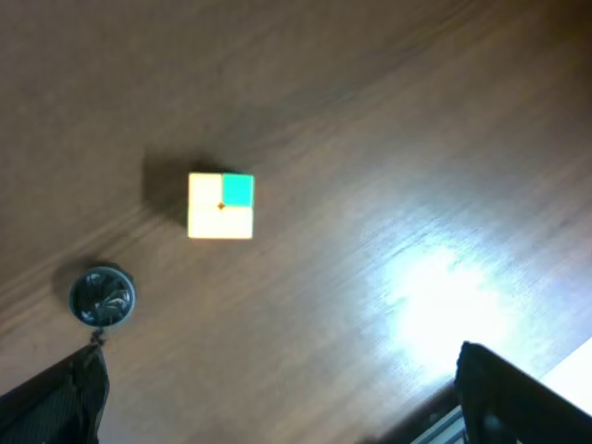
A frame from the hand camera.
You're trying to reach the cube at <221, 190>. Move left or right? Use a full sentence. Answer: Relative to the end effector, the cube at <221, 190> falls on the left.
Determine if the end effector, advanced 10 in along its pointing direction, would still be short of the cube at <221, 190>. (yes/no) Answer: No.
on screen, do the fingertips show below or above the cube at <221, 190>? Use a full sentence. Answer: In the photo, the fingertips are below the cube at <221, 190>.
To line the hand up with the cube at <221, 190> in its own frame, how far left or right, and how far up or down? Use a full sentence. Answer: To line the gripper up with the cube at <221, 190> in its own frame, it should move 1.6 in left and 1.4 in down.
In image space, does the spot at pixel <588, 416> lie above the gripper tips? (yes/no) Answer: No.
